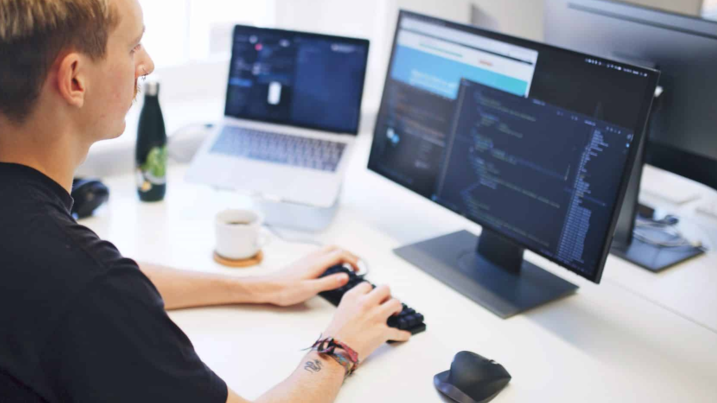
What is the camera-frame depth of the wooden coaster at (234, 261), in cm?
153.7
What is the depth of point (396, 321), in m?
1.341
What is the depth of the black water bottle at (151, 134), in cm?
176.8
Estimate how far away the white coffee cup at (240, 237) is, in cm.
153.7
